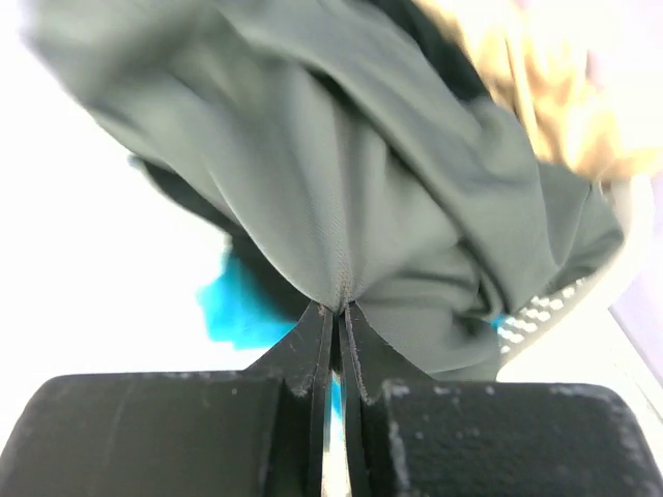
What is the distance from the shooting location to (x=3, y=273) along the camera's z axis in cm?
35.4

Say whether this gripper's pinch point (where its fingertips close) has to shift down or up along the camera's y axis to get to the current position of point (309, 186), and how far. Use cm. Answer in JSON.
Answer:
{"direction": "up", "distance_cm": 4.5}

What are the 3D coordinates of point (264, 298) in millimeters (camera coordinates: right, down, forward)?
(-45, 26, 242)

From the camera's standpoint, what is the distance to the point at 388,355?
3.49 inches

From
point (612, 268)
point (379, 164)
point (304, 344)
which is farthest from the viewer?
point (612, 268)

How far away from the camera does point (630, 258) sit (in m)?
0.253

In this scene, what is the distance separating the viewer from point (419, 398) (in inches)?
1.27

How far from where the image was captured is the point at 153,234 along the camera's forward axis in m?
0.355

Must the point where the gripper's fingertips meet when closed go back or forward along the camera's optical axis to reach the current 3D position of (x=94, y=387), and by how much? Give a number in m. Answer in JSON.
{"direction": "back", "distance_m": 0.116}

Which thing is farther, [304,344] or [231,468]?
[304,344]

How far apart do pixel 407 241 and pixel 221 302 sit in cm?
12.6

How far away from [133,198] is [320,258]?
28.2cm

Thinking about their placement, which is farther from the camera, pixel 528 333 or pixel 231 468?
pixel 528 333

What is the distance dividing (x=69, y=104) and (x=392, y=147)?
0.347 metres

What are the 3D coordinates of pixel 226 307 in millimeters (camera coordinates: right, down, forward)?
(-69, 32, 247)

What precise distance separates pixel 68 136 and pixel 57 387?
42.5cm

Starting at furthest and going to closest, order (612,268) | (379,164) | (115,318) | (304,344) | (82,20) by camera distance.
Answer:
(115,318) > (612,268) > (82,20) > (379,164) > (304,344)

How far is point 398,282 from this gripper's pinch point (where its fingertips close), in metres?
0.047

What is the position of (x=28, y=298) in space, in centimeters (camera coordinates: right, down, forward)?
(-27.1, 3.8, 35.0)

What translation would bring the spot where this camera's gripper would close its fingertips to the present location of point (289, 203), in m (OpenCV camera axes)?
(-0.018, -0.038, 0.012)

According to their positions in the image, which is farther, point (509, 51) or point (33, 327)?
point (33, 327)

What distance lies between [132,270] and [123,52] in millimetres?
197

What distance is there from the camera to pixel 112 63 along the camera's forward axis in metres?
0.212

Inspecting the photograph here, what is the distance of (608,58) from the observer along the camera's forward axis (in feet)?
0.810

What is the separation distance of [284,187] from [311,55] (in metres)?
0.066

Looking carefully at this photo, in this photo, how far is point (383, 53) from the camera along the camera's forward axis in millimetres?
204

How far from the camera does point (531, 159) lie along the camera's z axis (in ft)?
0.767
